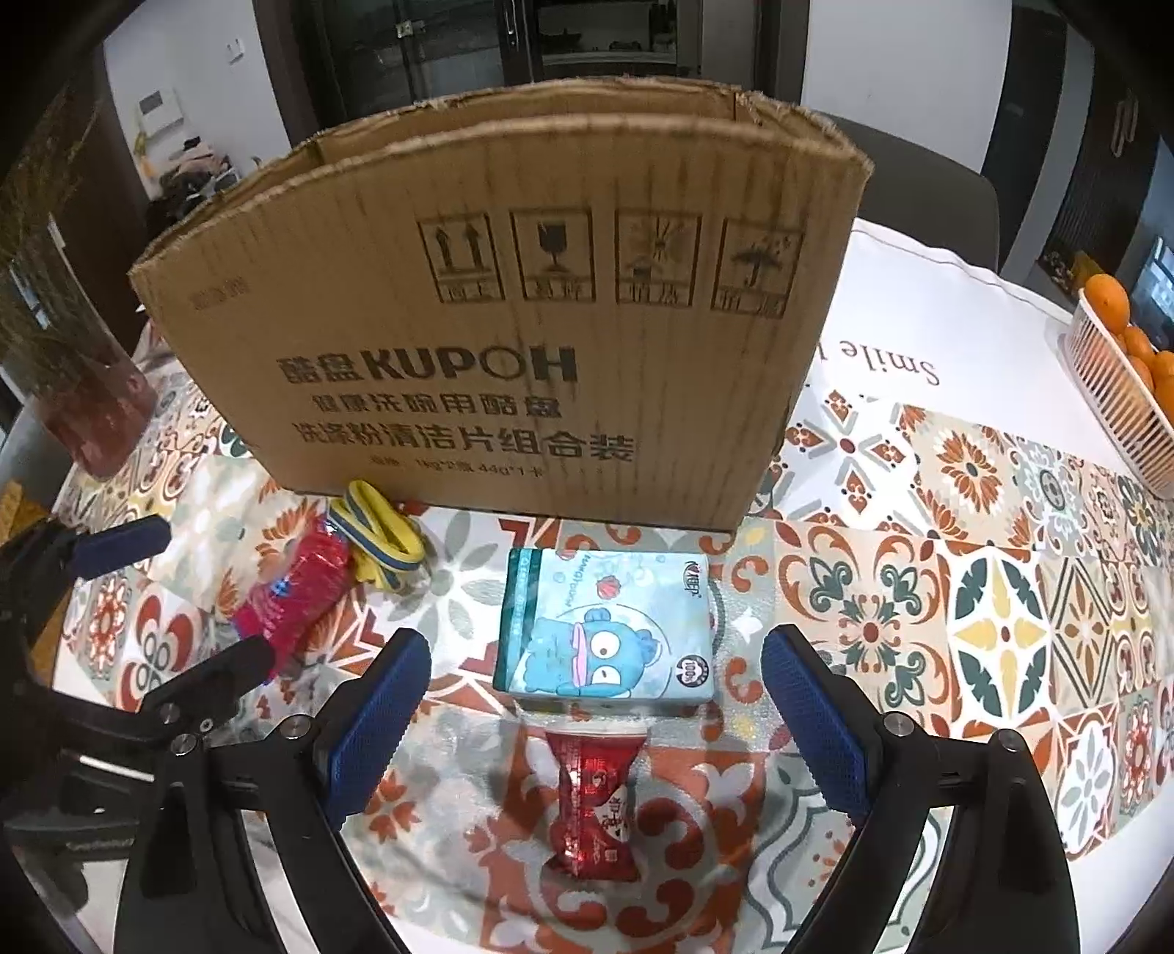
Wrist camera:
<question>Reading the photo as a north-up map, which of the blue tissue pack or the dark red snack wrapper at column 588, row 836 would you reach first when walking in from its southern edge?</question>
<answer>the dark red snack wrapper</answer>
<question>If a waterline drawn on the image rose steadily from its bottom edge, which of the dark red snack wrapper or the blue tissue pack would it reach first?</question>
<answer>the dark red snack wrapper</answer>
